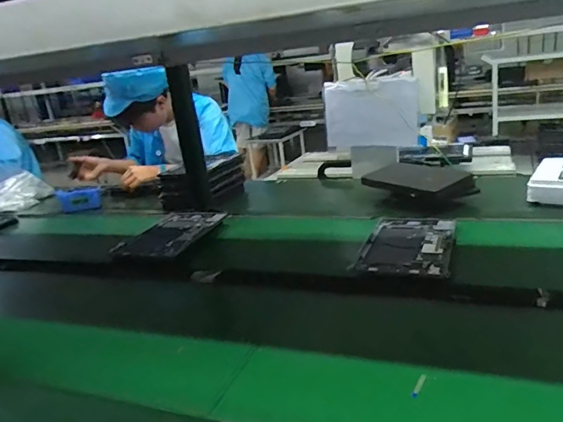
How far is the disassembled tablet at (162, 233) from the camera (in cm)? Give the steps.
Endpoints: (110, 252), (227, 214)
Actual span ≈ 30.0 cm
Apparent span = sqrt((227 - 110)^2 + (252 - 214)^2) = 123 px
Focal length ≈ 440 px
Distance = focal length * actual span / apparent span = 440 * 30.0 / 123 = 107.3 cm
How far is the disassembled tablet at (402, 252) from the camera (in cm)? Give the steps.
Endpoints: (349, 267), (449, 272)
Actual span ≈ 19.9 cm
Apparent span = sqrt((449 - 349)^2 + (272 - 267)^2) = 100 px
Distance = focal length * actual span / apparent span = 440 * 19.9 / 100 = 87.6 cm
